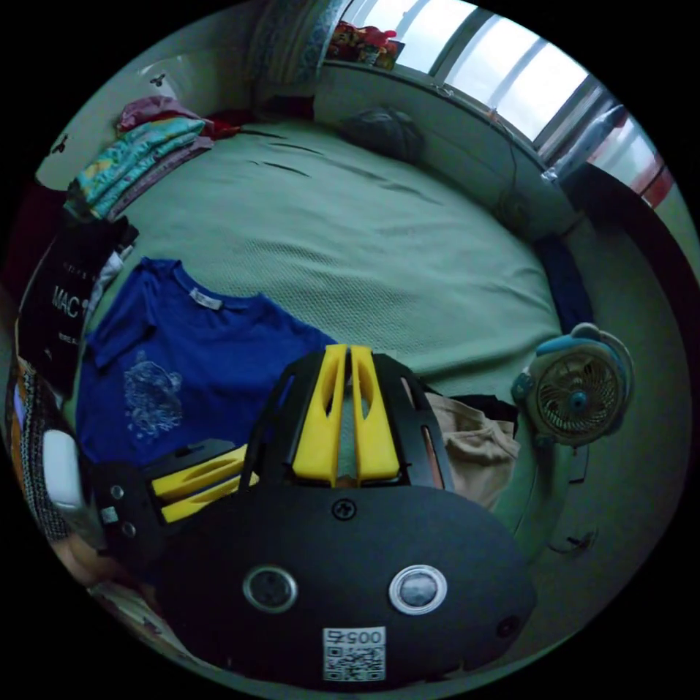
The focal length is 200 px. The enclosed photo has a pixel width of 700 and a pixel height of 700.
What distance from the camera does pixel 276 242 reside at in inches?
14.20

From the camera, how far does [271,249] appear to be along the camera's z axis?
1.158 ft

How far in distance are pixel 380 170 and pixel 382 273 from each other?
1.958 feet

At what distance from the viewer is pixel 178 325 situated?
26.6 centimetres

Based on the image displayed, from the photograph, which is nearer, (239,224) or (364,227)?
(239,224)

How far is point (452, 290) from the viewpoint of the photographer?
0.445 meters

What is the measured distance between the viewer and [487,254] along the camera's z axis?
0.580 meters

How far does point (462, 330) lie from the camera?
0.405 m

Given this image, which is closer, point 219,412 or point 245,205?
point 219,412

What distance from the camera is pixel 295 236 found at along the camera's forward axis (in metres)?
0.379

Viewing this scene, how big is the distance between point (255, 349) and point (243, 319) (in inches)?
2.23

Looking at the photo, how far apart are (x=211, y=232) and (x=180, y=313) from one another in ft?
0.632

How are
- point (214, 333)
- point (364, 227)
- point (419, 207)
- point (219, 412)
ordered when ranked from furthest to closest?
point (419, 207) > point (364, 227) > point (214, 333) > point (219, 412)

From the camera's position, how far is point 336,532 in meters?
0.039

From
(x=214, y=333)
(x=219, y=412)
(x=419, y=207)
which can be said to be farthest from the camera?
(x=419, y=207)

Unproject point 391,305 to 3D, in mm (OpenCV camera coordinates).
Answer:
(79, -85, 378)

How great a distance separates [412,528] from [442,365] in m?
0.331

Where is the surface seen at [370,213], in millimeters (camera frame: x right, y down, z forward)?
(54, -369, 481)

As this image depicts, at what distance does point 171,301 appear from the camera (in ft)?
0.893

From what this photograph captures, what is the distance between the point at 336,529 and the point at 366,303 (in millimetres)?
354

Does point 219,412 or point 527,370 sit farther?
point 527,370

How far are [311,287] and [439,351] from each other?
0.866 feet

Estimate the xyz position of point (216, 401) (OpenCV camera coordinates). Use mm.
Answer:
(-188, 72, 246)
